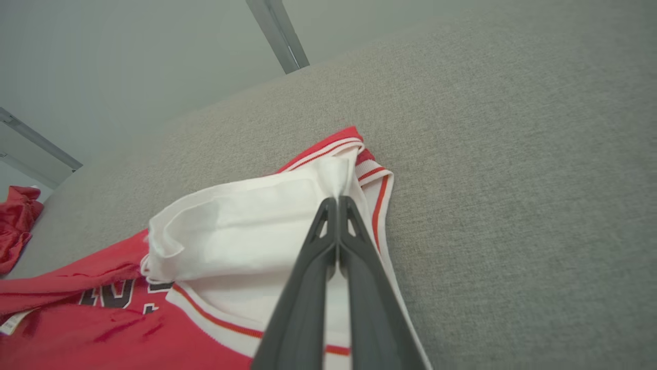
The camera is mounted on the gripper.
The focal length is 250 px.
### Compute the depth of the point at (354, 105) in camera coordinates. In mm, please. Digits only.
246

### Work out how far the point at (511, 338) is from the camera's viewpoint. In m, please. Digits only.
0.109

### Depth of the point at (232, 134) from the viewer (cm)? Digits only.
30.3

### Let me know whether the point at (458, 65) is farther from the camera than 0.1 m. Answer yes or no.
yes

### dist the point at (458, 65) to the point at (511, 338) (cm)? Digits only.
21.9

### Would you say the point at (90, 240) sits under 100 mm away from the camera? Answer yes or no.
no

